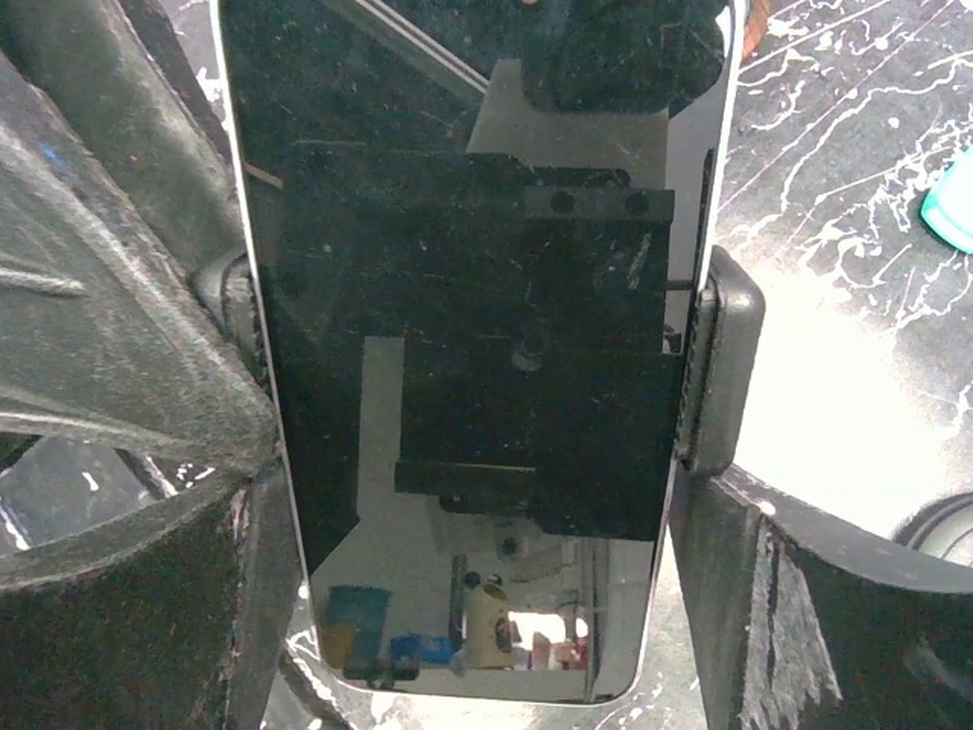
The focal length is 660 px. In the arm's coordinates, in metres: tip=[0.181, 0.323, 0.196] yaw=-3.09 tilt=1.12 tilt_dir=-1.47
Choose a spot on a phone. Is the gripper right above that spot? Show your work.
Phone: at (478, 140)
Where the gripper would land: (490, 449)
Error right in the picture ≈ 0.008 m
Error up in the picture ≈ 0.032 m
Picture right, in the arm's axes = (cos(yaw), sin(yaw)) = (cos(-3.09), sin(-3.09)) = (-0.999, -0.052)
Picture up, in the arm's axes = (-sin(yaw), cos(yaw)) = (0.052, -0.999)
Move = error right × picture right + error up × picture up = 0.008 × (-0.999, -0.052) + 0.032 × (0.052, -0.999) = (-0.006, -0.032) m
New position = tip + move = (0.181, 0.323) + (-0.006, -0.032) = (0.175, 0.291) m
Distance to move = √((-0.006)² + (-0.032)²) = 0.033 m
Lined up (within 0.02 m)? 0.033 ≥ 0.02, so no
